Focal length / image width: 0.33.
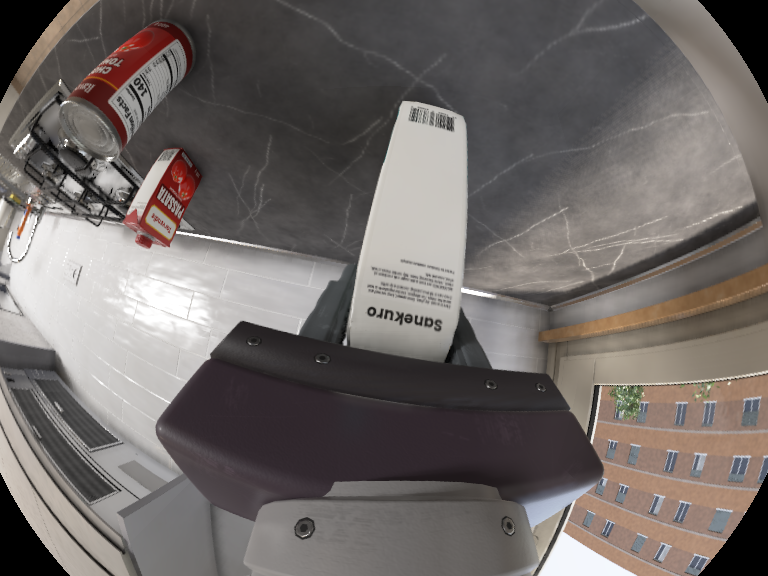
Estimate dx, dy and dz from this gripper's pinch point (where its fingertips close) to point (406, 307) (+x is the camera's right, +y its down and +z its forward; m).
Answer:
(0.003, 0.008, -0.084)

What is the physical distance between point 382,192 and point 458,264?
48 mm

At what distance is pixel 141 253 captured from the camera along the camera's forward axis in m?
0.53

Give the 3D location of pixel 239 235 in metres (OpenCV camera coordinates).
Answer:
(-0.331, -0.120, 0.517)

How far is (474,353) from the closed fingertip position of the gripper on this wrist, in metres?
0.09

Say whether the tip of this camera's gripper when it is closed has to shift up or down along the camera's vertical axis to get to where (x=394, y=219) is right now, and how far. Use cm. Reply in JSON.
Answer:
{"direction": "up", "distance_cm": 3.0}

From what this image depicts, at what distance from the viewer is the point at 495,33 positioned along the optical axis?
97 mm

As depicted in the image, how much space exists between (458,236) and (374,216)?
39mm

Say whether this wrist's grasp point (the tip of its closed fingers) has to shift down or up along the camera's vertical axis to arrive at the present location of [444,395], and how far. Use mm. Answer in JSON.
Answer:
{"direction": "down", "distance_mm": 29}

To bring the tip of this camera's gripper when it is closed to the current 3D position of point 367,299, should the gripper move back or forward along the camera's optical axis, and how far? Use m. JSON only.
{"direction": "back", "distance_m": 0.085}

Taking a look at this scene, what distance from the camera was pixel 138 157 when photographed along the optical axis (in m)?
0.24

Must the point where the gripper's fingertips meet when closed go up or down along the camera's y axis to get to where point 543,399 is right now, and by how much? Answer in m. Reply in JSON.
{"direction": "down", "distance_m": 0.035}

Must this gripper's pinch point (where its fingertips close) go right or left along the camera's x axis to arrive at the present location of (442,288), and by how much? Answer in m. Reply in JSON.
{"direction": "right", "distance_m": 0.018}

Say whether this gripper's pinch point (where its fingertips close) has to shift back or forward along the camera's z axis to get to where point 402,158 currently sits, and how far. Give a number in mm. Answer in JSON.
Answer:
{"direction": "back", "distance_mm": 65}

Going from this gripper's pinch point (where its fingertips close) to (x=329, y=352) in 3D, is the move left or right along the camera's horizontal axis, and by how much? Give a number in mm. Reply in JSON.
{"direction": "left", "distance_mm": 22}

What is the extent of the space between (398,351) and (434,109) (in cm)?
14.9

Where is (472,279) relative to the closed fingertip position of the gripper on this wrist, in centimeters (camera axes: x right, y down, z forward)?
(18.6, -1.8, 35.1)

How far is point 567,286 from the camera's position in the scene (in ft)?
1.50

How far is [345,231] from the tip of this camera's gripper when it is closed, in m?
0.27

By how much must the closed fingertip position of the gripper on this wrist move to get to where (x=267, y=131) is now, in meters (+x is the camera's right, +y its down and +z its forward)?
(-0.131, -0.167, 0.034)
